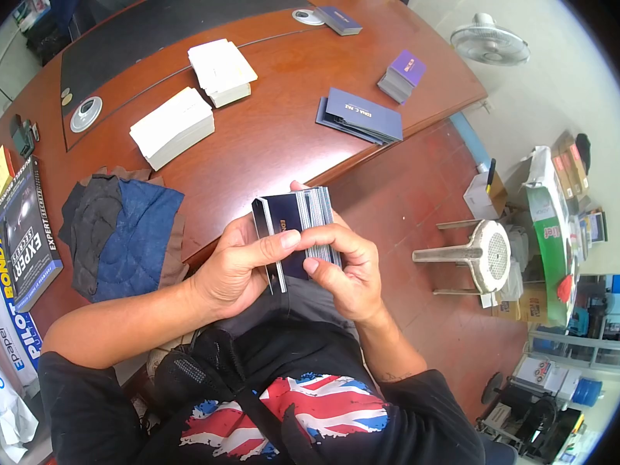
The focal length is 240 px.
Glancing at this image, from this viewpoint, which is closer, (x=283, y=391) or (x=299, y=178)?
(x=283, y=391)

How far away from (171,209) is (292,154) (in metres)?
0.160

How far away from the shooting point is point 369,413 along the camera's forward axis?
7.51 inches

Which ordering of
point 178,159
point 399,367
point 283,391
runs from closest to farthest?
point 283,391, point 178,159, point 399,367

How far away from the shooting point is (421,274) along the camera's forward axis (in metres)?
1.222

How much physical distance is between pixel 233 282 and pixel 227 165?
148 millimetres

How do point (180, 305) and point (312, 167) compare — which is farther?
point (312, 167)

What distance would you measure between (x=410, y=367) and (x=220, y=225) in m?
0.335

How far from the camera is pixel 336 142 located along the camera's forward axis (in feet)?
0.992

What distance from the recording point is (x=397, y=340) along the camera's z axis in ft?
0.924

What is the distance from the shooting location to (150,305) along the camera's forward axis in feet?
0.600

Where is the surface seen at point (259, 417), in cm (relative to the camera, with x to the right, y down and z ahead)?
(-4.9, 19.1, 18.6)

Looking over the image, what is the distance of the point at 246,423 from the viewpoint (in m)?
0.175

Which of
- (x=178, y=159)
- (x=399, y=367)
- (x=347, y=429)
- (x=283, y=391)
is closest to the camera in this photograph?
(x=347, y=429)

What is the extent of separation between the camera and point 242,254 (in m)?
0.186

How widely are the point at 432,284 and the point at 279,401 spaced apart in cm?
126.4

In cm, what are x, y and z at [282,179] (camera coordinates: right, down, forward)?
(-3.2, -6.4, 28.0)

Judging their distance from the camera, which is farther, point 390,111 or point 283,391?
point 390,111

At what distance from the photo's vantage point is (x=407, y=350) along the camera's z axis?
0.950 ft

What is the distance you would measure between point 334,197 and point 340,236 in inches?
37.27

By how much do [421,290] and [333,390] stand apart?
114.8 cm

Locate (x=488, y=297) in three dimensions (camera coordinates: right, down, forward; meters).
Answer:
(1.281, 0.433, 1.284)

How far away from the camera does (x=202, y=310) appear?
0.665ft
